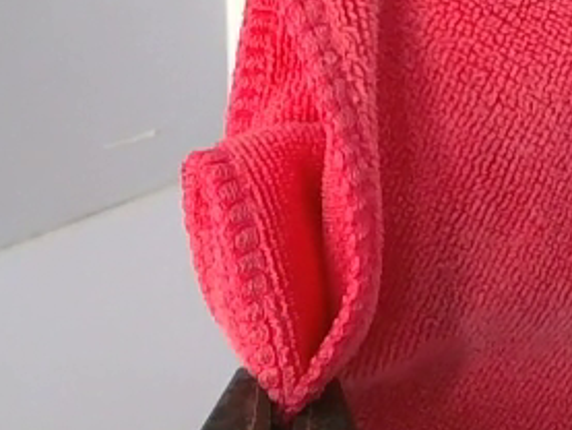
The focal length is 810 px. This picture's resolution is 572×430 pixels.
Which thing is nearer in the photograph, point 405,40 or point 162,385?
point 405,40

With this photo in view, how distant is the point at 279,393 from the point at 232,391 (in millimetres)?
11

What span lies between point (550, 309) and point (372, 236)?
0.111 ft

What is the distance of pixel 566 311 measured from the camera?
12.8cm

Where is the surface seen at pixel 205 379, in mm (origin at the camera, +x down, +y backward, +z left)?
(83, -403, 40)

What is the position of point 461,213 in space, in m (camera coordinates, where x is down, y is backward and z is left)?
(0.000, -0.129, -0.028)

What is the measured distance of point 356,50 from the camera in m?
0.120

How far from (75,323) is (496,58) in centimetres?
34.5

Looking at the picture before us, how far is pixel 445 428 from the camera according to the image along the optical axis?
13.4cm

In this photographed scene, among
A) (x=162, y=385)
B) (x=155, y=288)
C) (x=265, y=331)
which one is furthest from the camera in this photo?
(x=155, y=288)

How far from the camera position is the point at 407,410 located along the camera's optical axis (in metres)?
0.135

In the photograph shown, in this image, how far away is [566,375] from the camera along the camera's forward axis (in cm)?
12.9

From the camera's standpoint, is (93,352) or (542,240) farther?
(93,352)

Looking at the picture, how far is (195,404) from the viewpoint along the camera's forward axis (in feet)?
1.285

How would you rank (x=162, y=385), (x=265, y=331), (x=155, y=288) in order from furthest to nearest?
(x=155, y=288) > (x=162, y=385) > (x=265, y=331)

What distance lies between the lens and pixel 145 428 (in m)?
0.382

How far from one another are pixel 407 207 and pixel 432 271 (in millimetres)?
11

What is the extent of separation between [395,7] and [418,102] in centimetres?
1.5

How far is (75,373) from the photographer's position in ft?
1.335

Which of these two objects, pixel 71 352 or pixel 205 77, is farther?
pixel 205 77

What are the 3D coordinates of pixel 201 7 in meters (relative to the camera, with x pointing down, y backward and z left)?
(-0.109, -0.442, 0.044)

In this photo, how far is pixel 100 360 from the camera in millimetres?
412
